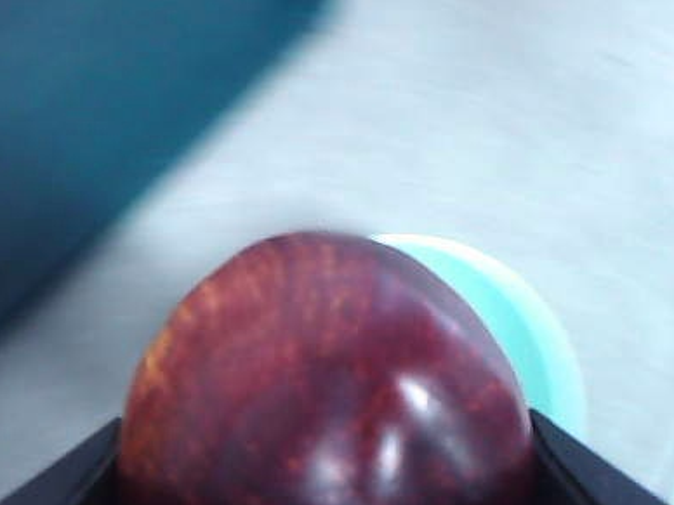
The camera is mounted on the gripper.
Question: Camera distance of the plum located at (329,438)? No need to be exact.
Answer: Approximately 0.10 meters.

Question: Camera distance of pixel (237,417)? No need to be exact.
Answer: It's roughly 0.10 meters from the lens.

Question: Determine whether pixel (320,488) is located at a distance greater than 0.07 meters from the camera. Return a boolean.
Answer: True

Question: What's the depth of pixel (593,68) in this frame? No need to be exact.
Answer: Its depth is about 0.43 meters.

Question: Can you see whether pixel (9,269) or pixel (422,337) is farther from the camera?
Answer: I think pixel (9,269).

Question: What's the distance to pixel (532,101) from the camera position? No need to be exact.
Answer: Depth: 0.41 meters.

